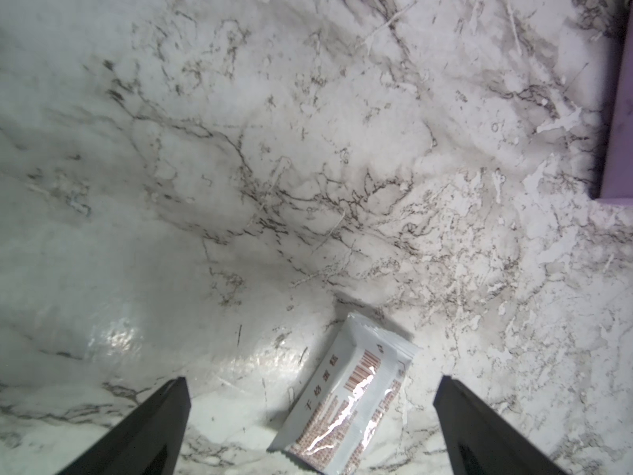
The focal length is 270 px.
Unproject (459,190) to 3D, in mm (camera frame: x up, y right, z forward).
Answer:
(26, 85, 162)

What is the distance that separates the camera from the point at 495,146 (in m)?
0.169

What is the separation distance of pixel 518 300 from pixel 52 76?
0.890 ft

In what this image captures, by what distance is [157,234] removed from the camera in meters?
0.107

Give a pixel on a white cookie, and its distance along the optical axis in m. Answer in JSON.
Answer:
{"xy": [344, 399], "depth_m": 0.128}

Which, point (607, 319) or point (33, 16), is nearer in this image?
point (33, 16)

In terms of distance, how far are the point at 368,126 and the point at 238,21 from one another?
72mm

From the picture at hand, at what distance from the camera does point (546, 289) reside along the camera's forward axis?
7.84 inches

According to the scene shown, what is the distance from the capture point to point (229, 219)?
117 millimetres

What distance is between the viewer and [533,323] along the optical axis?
0.198m

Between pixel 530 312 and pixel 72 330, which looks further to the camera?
pixel 530 312

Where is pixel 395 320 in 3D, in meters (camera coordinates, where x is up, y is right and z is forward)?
(-0.045, 0.046, 0.154)

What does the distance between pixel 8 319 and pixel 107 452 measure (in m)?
0.075

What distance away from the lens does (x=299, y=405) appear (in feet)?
0.439

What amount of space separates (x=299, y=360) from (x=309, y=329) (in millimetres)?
16

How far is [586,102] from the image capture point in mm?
196

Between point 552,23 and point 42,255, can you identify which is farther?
point 552,23

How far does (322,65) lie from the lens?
0.126 meters
